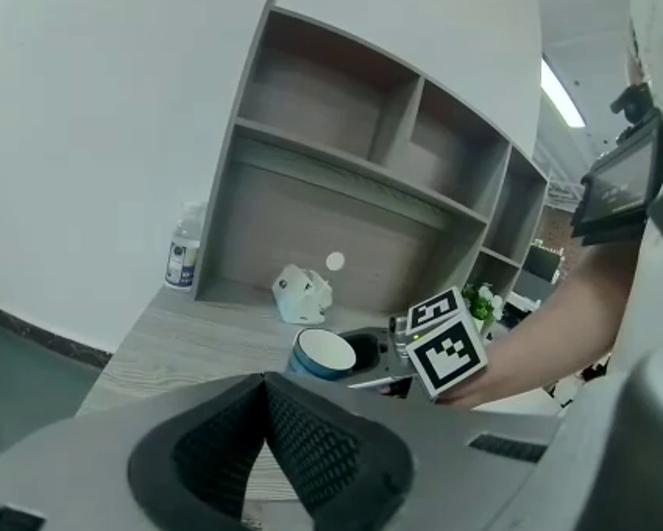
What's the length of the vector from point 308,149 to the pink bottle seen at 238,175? Not in view.
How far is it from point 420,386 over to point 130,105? Approx. 72.4 cm.
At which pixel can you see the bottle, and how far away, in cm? 184,255, 37.9 cm
